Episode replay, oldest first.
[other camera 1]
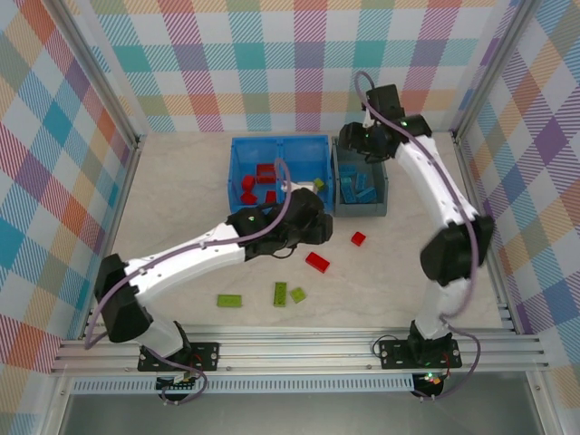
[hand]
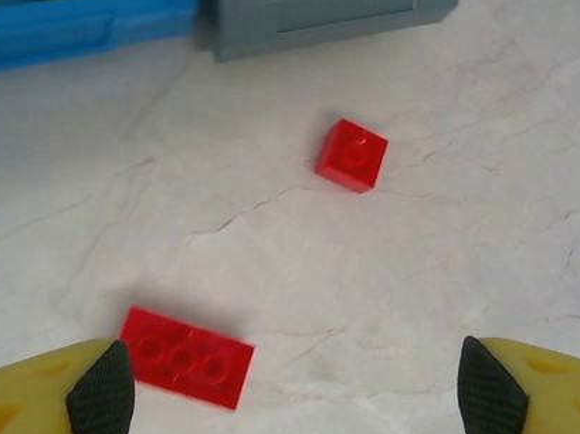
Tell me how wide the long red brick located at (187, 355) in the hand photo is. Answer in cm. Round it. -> around 3 centimeters
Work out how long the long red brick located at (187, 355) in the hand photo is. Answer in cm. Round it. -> around 6 centimeters
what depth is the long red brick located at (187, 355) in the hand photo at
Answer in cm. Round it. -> around 26 centimeters
